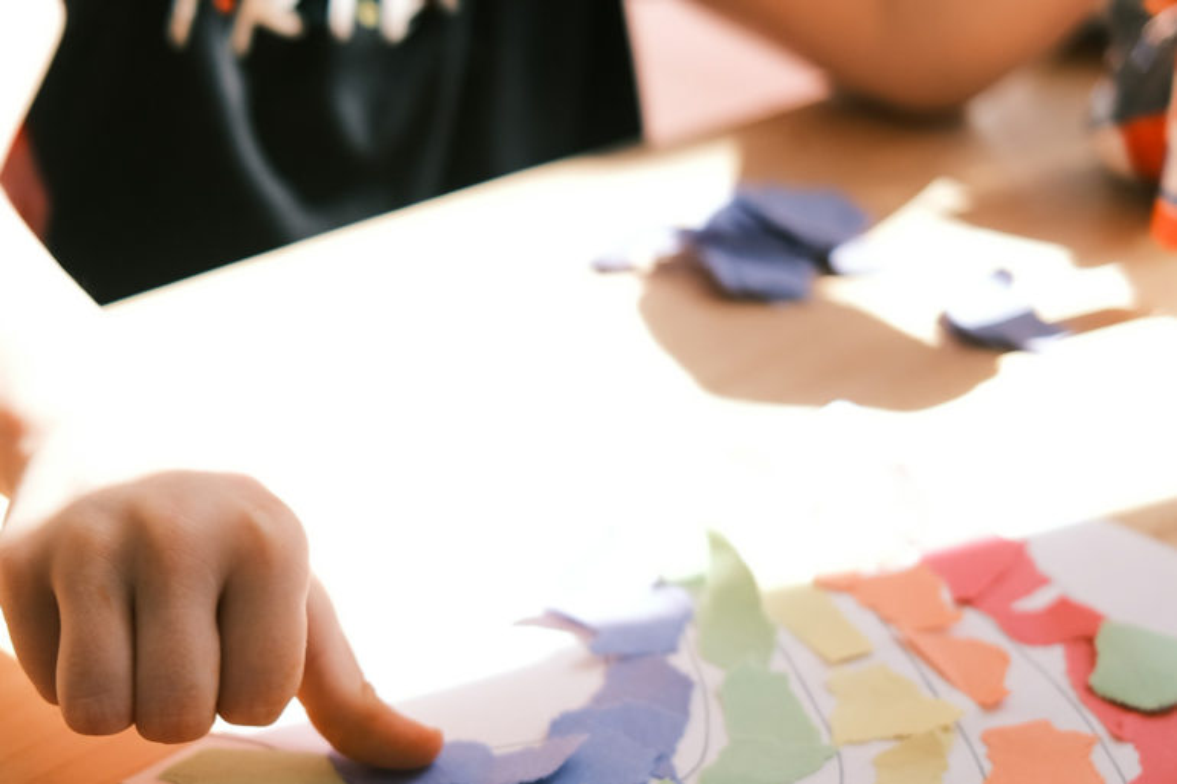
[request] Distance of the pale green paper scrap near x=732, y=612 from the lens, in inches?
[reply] It's 15.1 in away.
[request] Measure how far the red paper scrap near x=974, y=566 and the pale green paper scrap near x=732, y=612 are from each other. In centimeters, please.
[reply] approx 5.4 cm
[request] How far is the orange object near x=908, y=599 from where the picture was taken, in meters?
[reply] The camera is 0.384 m from the orange object near x=908, y=599.
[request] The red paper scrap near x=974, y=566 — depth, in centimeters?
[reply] It's about 39.0 cm away.
